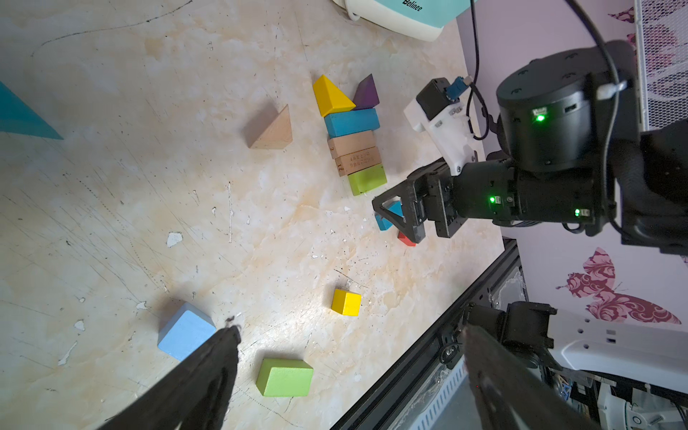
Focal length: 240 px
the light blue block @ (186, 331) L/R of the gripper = left
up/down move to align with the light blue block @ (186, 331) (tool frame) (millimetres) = down: 85
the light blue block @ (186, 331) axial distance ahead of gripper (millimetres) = 68
